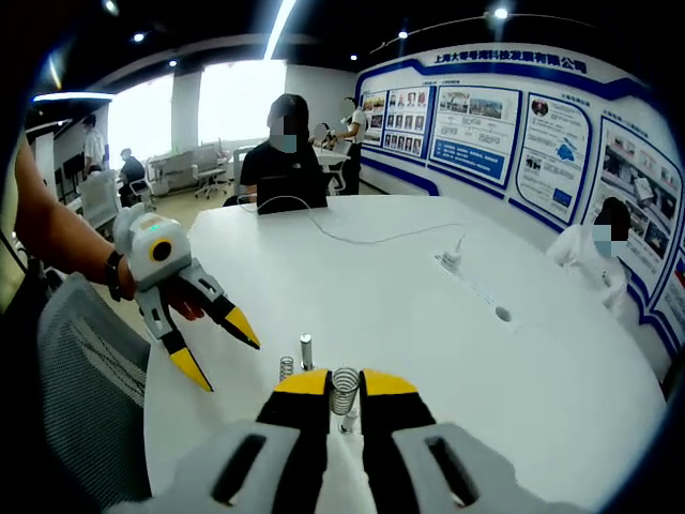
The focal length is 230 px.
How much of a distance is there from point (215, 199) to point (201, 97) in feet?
7.278

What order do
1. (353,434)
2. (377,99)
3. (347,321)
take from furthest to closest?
(377,99) > (347,321) > (353,434)

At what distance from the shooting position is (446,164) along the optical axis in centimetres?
235.5

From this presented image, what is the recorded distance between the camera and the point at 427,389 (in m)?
0.236

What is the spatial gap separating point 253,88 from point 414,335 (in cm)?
484.1

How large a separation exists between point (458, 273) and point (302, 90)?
4.804m

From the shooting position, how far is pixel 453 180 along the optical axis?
2339 millimetres

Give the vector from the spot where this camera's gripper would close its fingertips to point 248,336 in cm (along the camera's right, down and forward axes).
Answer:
(-10.2, 1.1, 7.9)

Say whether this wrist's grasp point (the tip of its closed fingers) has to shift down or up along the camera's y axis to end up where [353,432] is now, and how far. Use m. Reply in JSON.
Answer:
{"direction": "down", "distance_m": 0.113}

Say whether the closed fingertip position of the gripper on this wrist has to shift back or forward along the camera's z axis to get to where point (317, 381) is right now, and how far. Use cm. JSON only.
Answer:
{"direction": "back", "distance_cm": 3.8}

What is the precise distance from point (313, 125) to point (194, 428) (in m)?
4.954

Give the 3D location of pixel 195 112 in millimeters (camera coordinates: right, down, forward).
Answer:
(-2885, -2904, 2847)

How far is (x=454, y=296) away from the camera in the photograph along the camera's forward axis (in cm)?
39.7

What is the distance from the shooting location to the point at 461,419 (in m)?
0.197

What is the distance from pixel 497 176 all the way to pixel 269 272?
7.558 ft

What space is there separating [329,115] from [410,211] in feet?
14.414

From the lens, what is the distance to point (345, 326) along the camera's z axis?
319mm

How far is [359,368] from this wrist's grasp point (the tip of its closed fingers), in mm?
149

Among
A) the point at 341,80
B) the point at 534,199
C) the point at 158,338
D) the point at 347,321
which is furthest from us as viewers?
the point at 341,80

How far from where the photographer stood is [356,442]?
0.587 ft

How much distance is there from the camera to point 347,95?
3863 millimetres

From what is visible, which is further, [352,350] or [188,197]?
[188,197]

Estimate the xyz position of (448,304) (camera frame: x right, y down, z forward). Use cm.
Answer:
(18.6, 7.2, 37.4)

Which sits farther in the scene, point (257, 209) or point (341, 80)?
point (341, 80)

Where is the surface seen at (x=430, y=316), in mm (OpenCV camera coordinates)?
(139, 85, 348)

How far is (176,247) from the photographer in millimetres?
184

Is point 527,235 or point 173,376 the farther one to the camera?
point 527,235
